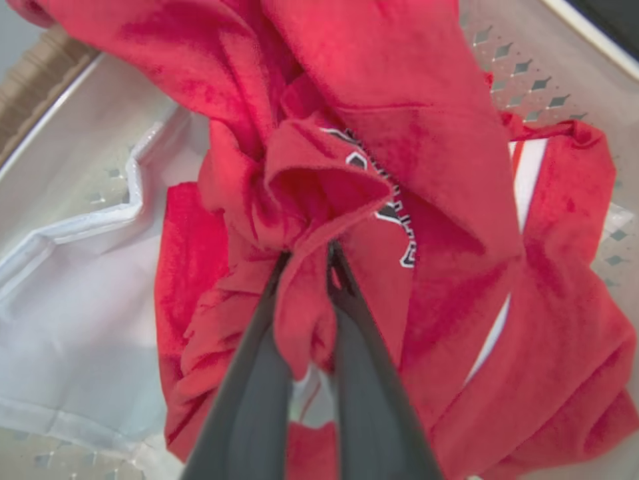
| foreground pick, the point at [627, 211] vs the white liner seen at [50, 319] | white liner seen at [50, 319] |
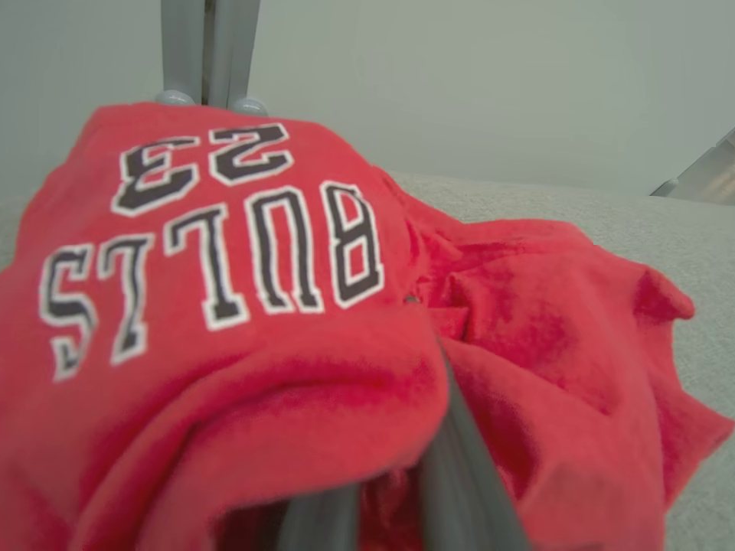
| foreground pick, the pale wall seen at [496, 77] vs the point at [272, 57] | point at [272, 57] |
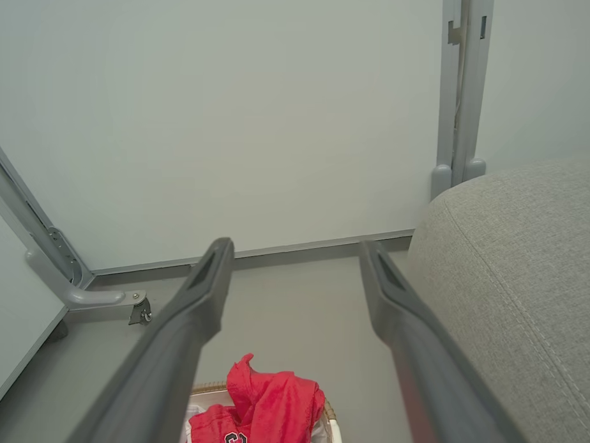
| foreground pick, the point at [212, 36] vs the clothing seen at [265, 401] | clothing seen at [265, 401] |
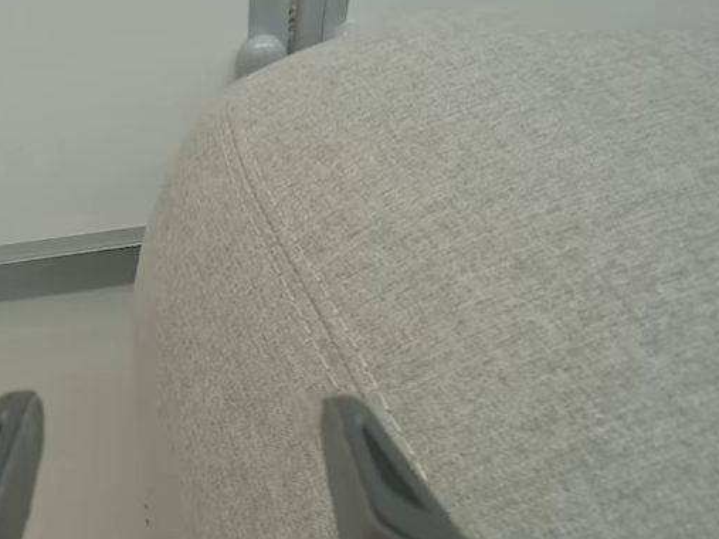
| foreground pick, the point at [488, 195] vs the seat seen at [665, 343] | seat seen at [665, 343] |
